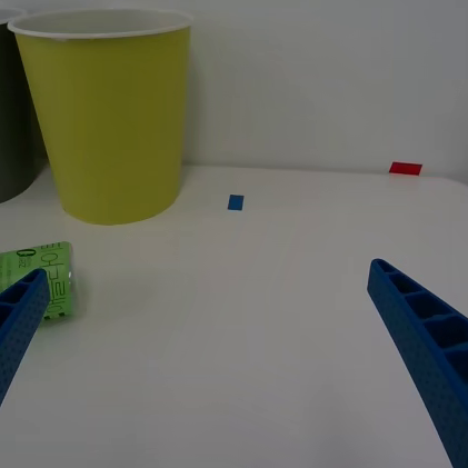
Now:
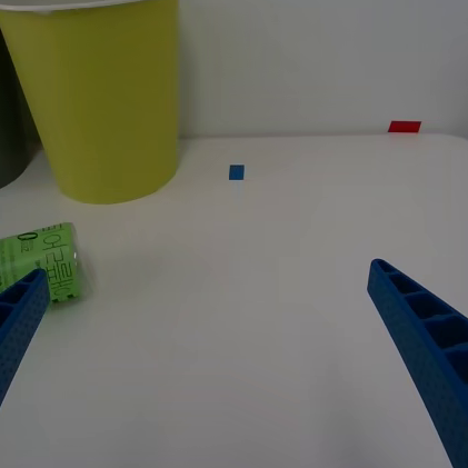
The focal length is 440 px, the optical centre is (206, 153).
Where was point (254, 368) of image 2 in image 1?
[234, 400]
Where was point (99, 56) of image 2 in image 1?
[109, 83]
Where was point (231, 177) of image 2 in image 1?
[230, 206]
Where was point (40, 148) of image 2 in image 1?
[47, 165]
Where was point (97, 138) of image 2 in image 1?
[102, 161]
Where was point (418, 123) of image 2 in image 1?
[419, 166]
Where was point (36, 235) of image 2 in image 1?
[34, 252]
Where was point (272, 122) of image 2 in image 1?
[275, 155]
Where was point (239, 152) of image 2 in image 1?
[240, 181]
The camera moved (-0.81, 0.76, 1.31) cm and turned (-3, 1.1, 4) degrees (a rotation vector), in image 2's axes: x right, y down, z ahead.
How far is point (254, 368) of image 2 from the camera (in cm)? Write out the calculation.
Same point in image 1: (234, 400)
Lens distortion: small
Corrected for the turn = (234, 400) rotated by (3, -1.1, -4) degrees = (241, 368)
Disparity in x = 241 − 254 = -13 px
Pixels from centre = 241 − 206 = 35 px
Depth = (focal length × move right − pixels from centre × move ahead) / disparity = (440 × (-0.81) − 35 × 1.31) / (-13) = (-356.4 − 45.85) / (-13) = -402.25 / (-13) = 30.9 cm
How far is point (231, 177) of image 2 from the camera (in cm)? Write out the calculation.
Same point in image 1: (230, 206)
Lens distortion: small
Corrected for the turn = (230, 206) rotated by (3, -1.1, -4) degrees = (224, 181)
Disparity in x = 224 − 231 = -7 px, too small to triangulate
Estimated depth ≈ 55.4 cm
